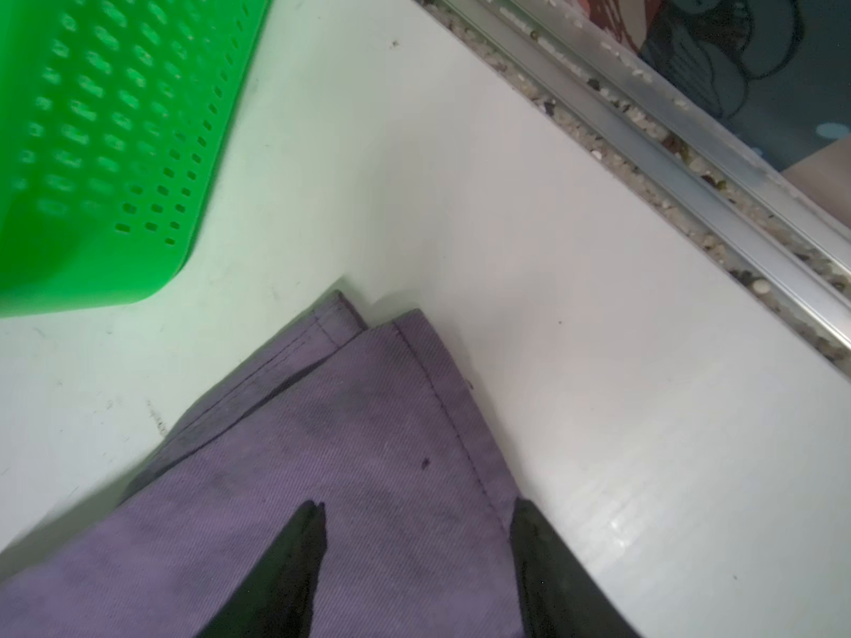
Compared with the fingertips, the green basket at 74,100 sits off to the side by 10 cm to the left.
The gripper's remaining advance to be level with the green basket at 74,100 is 6 cm.
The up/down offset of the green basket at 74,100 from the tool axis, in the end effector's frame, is 9 cm up.
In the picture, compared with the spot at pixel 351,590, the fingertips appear higher.
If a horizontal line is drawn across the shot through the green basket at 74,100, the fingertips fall below it.
